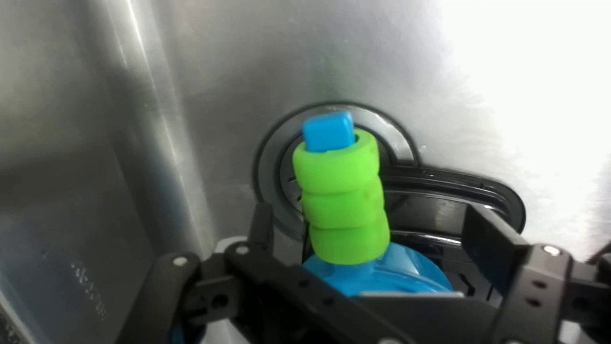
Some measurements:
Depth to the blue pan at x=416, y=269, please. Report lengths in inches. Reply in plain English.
It's roughly 6.8 in from the lens.
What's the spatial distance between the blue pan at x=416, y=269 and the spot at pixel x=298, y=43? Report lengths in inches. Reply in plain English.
Straight line: 5.5 in.
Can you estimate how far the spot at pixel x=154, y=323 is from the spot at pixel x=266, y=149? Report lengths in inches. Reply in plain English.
~6.4 in
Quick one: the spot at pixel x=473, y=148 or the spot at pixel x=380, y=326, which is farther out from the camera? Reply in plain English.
The spot at pixel x=473, y=148, by depth.
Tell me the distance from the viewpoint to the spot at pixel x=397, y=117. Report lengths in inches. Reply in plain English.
Looks like 8.6 in.
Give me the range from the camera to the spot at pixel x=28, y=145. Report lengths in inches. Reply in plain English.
Roughly 6.0 in from the viewpoint.
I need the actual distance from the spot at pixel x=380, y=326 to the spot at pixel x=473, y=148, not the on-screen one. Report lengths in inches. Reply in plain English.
roughly 7.1 in
